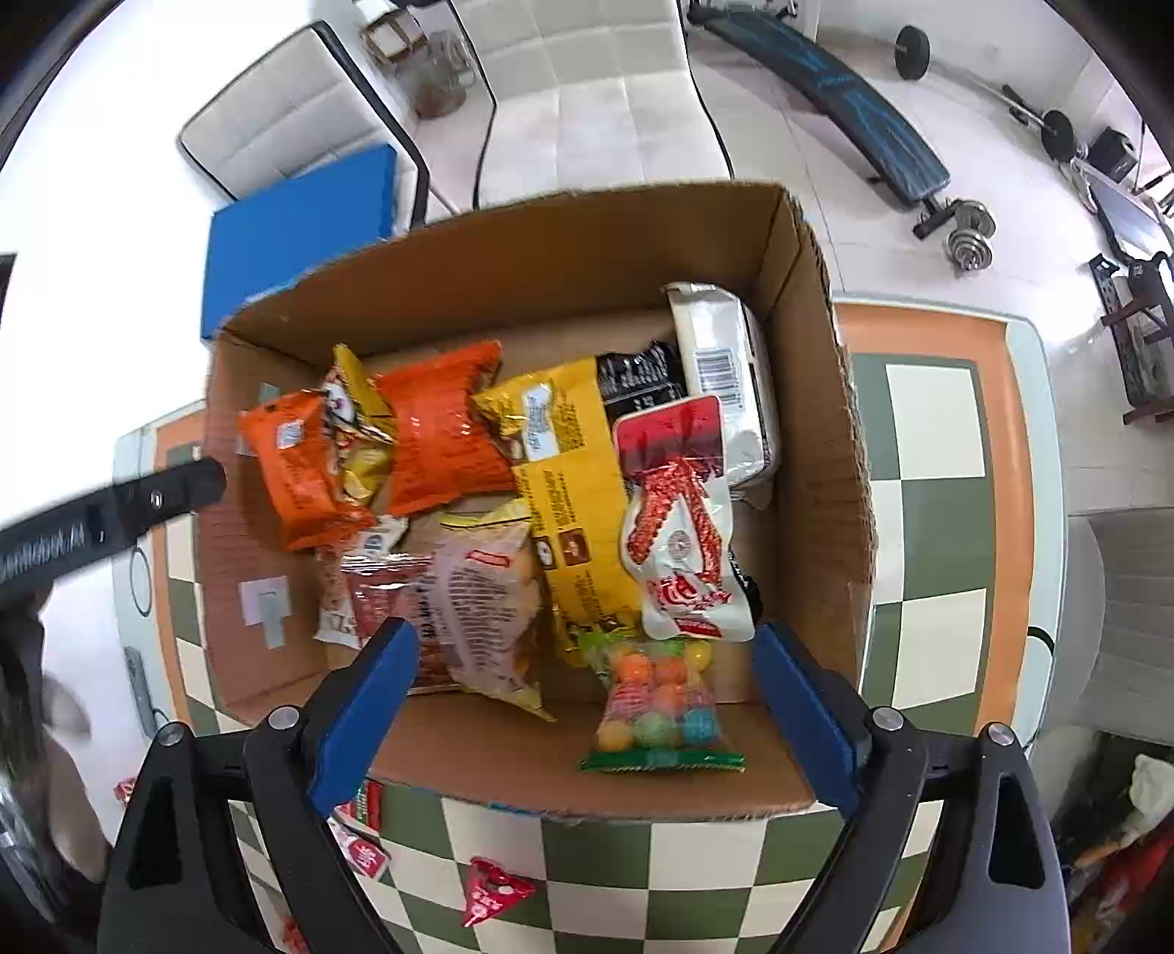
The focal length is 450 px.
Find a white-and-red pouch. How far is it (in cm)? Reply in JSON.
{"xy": [679, 521], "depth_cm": 19.2}
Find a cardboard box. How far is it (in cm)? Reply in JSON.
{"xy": [560, 276], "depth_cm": 22.2}
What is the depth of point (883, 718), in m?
0.064
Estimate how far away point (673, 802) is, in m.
0.150
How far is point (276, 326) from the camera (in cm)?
22.9
